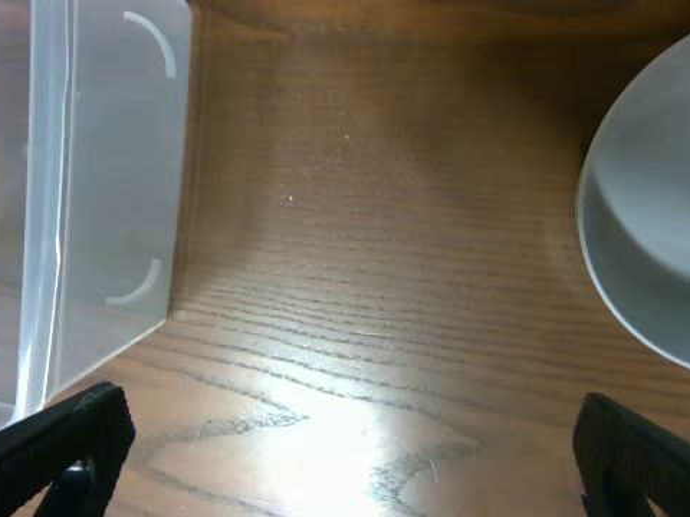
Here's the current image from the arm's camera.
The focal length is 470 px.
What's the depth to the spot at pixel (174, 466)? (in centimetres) Looks like 25.7 cm.
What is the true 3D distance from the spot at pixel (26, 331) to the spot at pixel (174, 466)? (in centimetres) Roughly 13.7 cm in a straight line.
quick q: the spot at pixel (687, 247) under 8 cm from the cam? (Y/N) N
